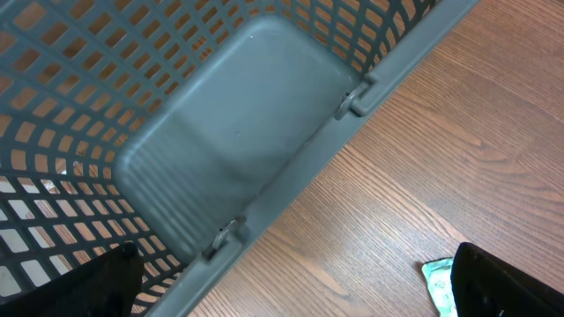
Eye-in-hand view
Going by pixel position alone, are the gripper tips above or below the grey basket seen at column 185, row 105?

The gripper tips appear below the grey basket seen at column 185, row 105 in the 2D image.

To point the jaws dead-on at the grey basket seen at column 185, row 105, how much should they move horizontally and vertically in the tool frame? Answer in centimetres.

Move 15.5 cm to the left and 4.8 cm down.

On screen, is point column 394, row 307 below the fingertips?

Yes.

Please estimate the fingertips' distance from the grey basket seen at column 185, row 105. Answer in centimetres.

That's about 40.4 cm.

